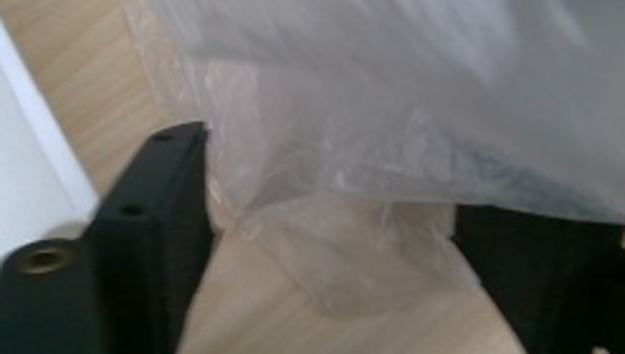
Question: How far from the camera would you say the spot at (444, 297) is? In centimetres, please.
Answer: roughly 17.8 cm

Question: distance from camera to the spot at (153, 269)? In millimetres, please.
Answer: roughly 76 mm

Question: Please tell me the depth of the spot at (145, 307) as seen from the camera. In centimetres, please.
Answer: roughly 7.7 cm

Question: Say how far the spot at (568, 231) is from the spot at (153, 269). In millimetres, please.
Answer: roughly 59 mm

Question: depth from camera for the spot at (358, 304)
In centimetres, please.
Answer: roughly 17.6 cm

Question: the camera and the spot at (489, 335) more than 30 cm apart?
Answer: no

